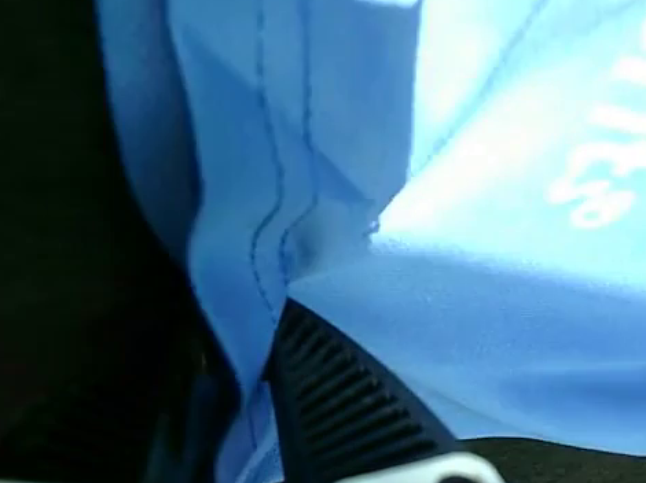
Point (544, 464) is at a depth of twenty-four centimetres.
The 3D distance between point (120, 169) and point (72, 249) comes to two centimetres.
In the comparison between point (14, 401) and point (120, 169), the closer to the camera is point (120, 169).
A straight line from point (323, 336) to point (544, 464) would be seventeen centimetres long.
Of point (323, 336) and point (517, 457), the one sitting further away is point (517, 457).
